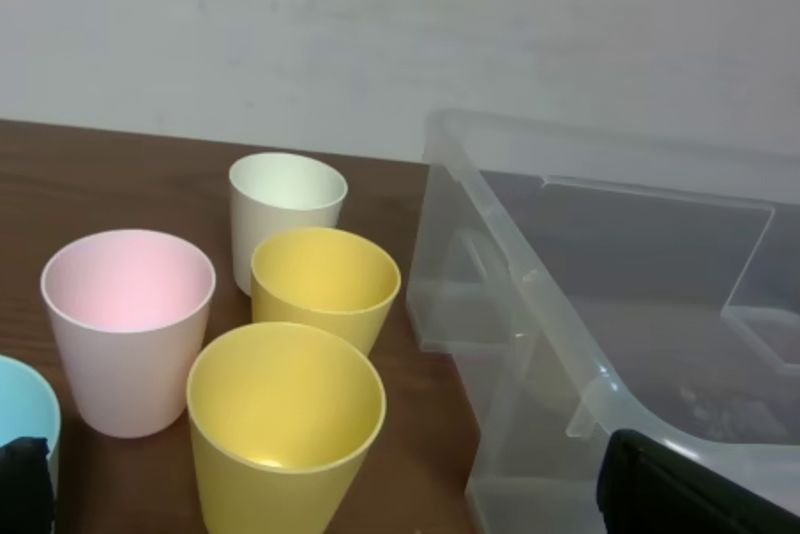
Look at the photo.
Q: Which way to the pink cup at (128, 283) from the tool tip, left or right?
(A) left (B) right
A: (A)
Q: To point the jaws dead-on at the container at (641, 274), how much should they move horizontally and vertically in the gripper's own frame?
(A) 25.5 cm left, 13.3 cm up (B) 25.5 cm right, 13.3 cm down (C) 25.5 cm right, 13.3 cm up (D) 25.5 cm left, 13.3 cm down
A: (B)
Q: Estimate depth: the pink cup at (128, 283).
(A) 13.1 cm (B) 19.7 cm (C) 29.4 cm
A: (C)
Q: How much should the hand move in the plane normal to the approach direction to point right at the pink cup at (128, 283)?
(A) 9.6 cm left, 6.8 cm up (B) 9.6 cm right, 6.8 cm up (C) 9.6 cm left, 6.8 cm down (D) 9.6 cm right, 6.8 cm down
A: (C)
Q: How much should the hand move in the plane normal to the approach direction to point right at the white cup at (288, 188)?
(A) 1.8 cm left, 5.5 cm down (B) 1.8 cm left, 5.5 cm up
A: (A)
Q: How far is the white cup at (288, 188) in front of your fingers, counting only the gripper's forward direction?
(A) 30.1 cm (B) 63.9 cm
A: (A)
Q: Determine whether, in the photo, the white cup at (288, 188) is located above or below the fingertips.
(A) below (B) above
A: (B)
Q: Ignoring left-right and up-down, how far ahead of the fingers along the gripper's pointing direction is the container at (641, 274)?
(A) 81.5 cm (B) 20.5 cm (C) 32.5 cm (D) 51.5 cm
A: (C)
